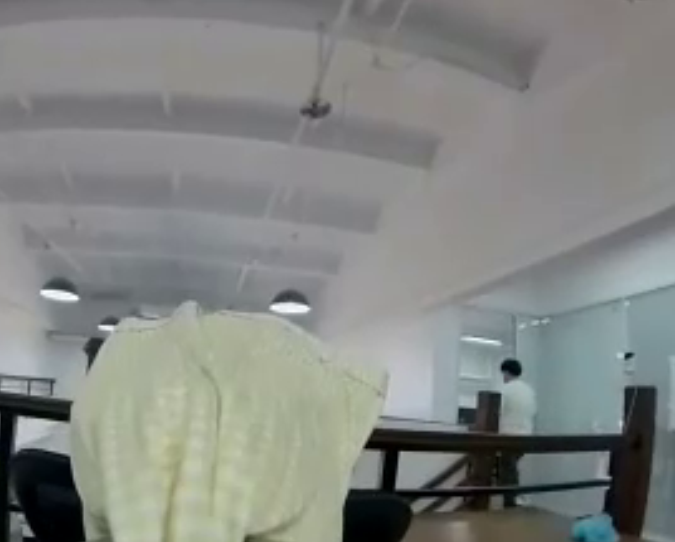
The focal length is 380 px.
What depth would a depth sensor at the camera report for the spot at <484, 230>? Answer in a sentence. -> Seen from the camera, the spot at <484, 230> lies at a depth of 11.6 feet.
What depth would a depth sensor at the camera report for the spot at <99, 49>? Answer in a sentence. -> Seen from the camera, the spot at <99, 49> lies at a depth of 8.2 feet.
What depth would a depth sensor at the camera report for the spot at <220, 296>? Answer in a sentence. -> Seen from the camera, the spot at <220, 296> lies at a depth of 20.1 feet.
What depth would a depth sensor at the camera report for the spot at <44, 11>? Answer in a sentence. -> Seen from the camera, the spot at <44, 11> lies at a depth of 6.6 feet.
